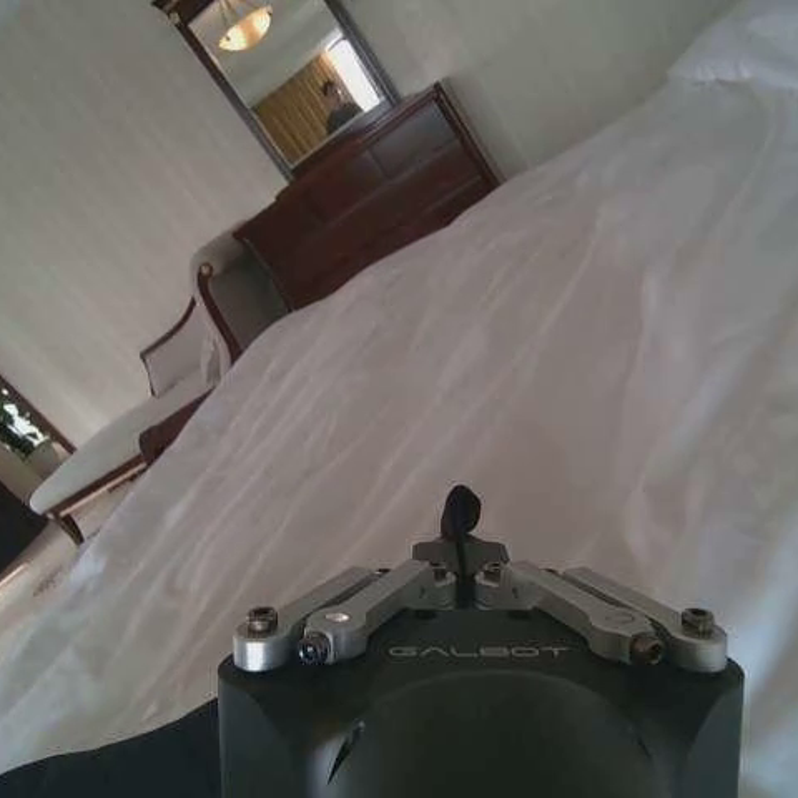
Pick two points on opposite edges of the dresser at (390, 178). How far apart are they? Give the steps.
Actual size ≈ 114.0 cm
Edge pixels: (257, 257), (469, 132)
Size in the image = sqrt((469 - 257)^2 + (257 - 132)^2) = 246 px
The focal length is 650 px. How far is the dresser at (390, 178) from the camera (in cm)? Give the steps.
Depth = focal length * actual size / size in the image = 650 * 114.0 / 246 = 301.2 cm
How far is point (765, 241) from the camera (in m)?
0.52
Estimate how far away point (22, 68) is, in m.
3.23
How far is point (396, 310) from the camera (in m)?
1.05
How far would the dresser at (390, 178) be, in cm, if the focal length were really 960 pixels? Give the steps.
Depth = focal length * actual size / size in the image = 960 * 114.0 / 246 = 444.9 cm
